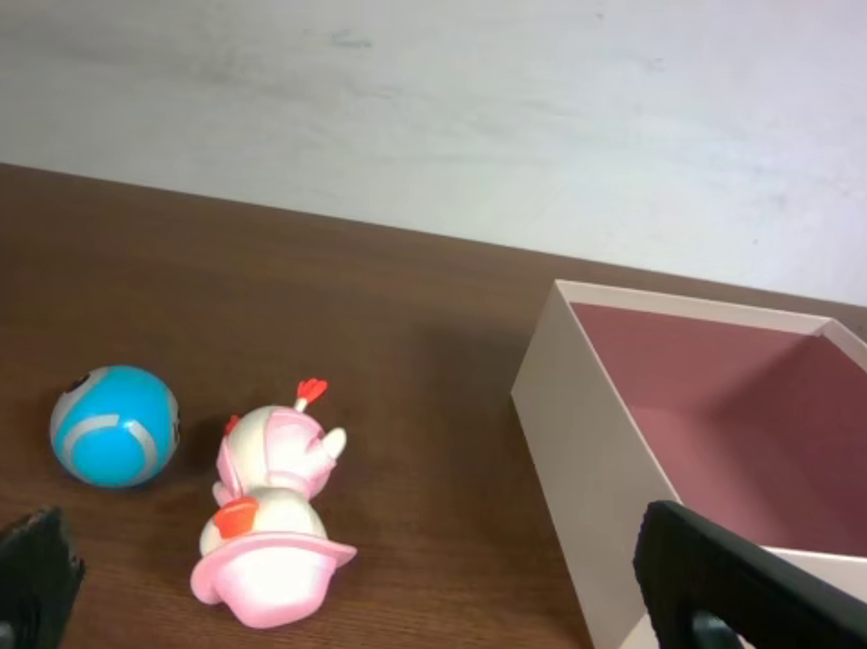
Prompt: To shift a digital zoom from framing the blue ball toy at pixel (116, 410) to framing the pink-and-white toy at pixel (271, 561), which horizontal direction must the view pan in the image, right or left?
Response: right

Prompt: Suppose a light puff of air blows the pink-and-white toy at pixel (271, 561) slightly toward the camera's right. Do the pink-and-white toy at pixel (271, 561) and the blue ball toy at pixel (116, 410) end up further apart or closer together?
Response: further apart

